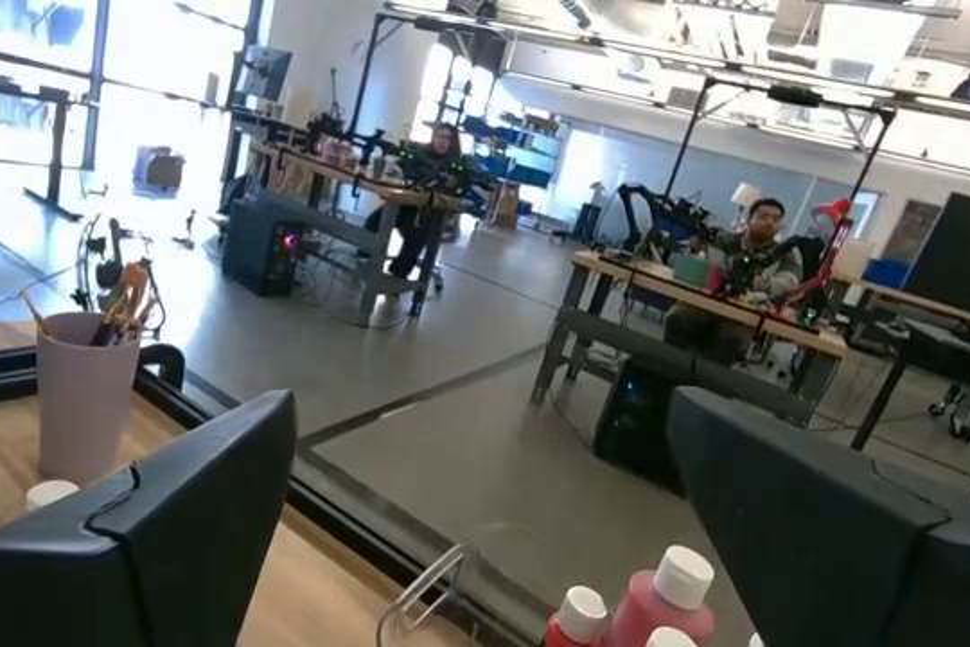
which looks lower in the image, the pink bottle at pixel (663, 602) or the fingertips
the pink bottle at pixel (663, 602)
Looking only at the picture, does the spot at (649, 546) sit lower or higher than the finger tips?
lower
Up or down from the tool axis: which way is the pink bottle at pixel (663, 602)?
down
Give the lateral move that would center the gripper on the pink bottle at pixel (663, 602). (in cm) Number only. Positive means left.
-11.2
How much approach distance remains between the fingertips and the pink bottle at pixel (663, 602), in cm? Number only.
14.9
